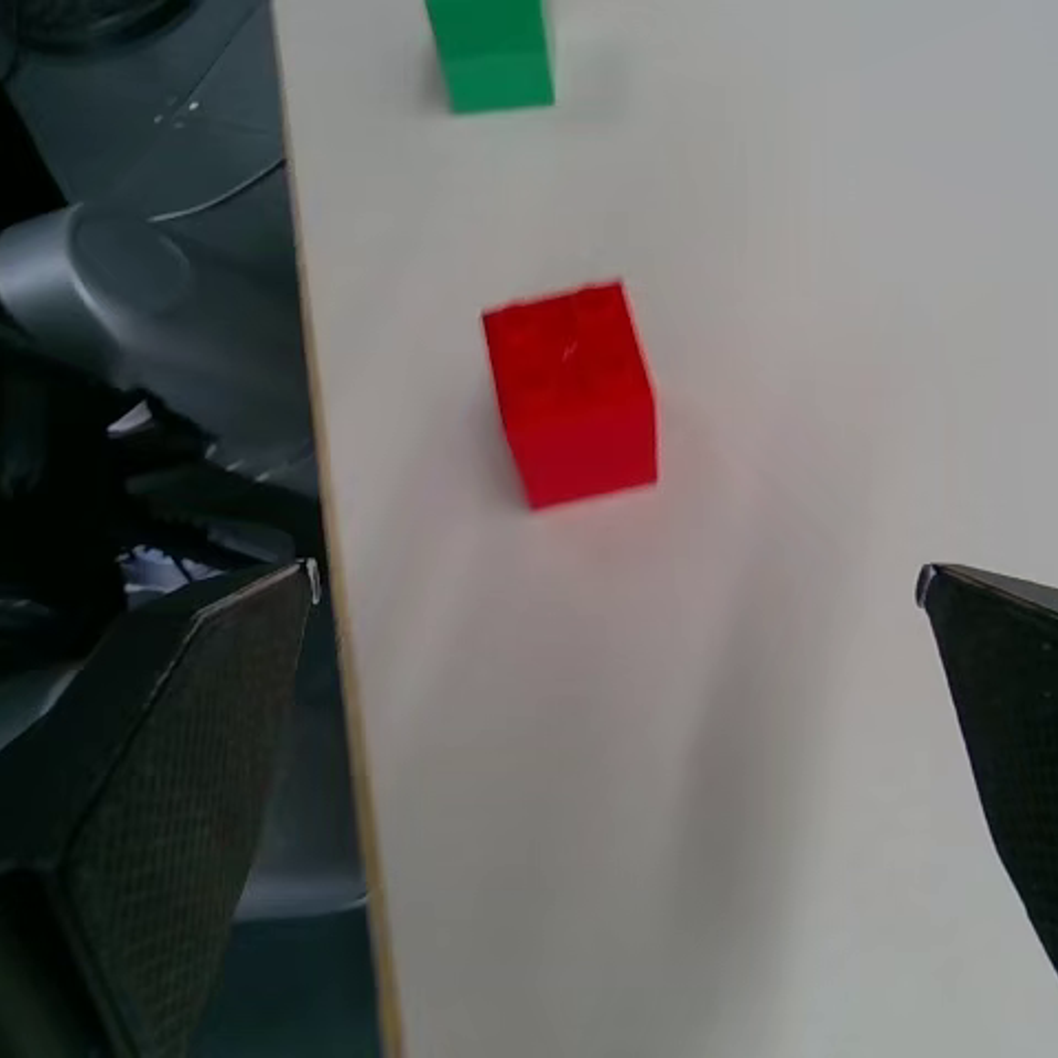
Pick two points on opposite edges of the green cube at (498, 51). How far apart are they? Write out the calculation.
True size ≈ 3.1 cm
Edge pixels: (440, 58), (547, 47)
Apparent size = sqrt((547 - 440)^2 + (58 - 47)^2) = 108 px
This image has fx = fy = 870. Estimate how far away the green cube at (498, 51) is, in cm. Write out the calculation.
Distance = focal length * true size / apparent size = 870 * 3.1 / 108 = 25.0 cm
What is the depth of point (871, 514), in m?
0.19
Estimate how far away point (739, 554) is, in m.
0.19
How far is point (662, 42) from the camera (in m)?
0.27
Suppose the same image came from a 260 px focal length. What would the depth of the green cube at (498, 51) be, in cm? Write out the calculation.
Distance = focal length * true size / apparent size = 260 * 3.1 / 108 = 7.5 cm
